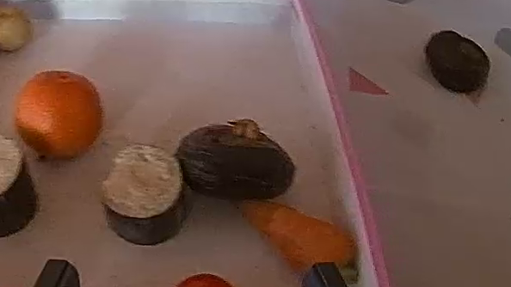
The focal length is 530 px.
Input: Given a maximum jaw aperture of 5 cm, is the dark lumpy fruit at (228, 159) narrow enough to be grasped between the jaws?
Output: Yes.
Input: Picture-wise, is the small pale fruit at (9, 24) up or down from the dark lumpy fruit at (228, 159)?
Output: up
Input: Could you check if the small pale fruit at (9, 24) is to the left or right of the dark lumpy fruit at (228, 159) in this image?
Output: left
